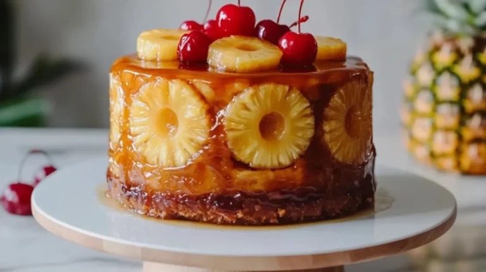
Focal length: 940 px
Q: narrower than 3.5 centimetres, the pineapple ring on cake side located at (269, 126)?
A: No.
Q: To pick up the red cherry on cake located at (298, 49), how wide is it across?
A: 2.7 centimetres, roughly.
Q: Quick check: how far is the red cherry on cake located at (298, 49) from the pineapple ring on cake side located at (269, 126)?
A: Looks like 6.2 centimetres.
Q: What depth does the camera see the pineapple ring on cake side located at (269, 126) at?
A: It's 63.7 centimetres away.
